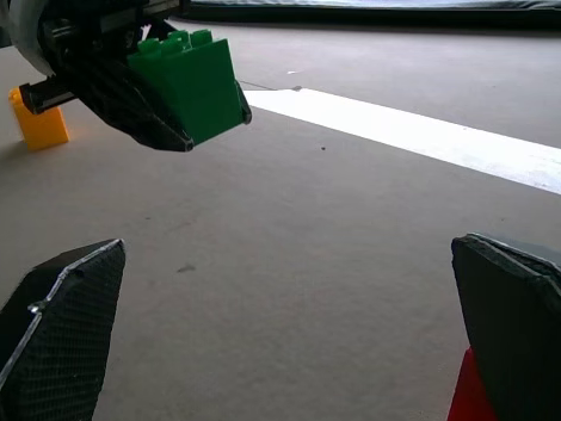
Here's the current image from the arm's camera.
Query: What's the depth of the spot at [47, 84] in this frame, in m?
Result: 0.224 meters
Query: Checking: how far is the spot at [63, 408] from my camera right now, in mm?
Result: 70 millimeters
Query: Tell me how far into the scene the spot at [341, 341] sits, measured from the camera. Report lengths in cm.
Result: 19.4 centimeters
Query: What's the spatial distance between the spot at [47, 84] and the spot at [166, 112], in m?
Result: 0.073 meters
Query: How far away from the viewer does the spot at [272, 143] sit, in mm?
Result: 347 millimeters
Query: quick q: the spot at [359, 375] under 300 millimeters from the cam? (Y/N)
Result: Y
